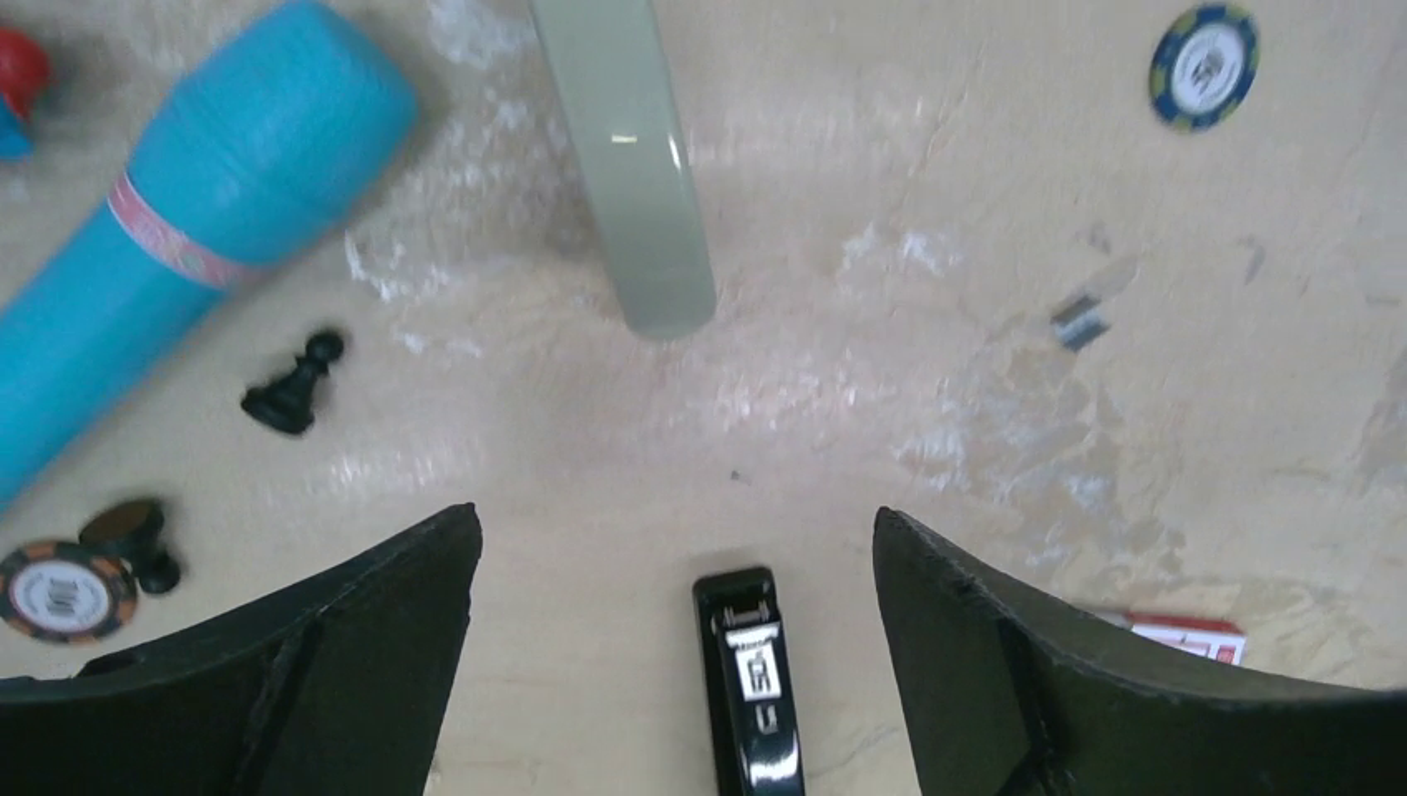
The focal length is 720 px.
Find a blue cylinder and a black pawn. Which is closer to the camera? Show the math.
Blue cylinder: pixel (185, 216), depth ≈ 16.9 cm
Black pawn: pixel (296, 392), depth ≈ 21.7 cm
Depths: 16.9 < 21.7
Closer to the camera: blue cylinder
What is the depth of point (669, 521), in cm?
27.0
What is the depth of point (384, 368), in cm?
23.0
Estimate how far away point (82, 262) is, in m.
0.177
